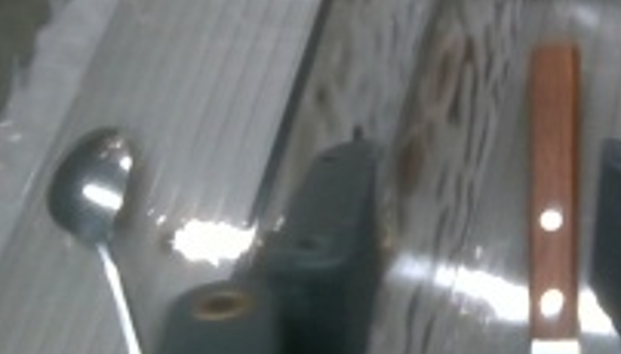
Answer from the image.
Tell me if the knife at (x=554, y=241) is beyond 400 mm from the camera. (yes/no)
no
What's the camera's distance to pixel (x=164, y=189)?
about 266 mm
I'd like to know the distance between the knife at (x=554, y=241) and pixel (x=50, y=229).
about 191 mm
I'm wondering how far pixel (x=47, y=53) is from pixel (x=164, y=189).
about 80 mm
Is pixel (x=416, y=201) set back farther from the camera than pixel (x=201, y=26)? (yes/no)
no
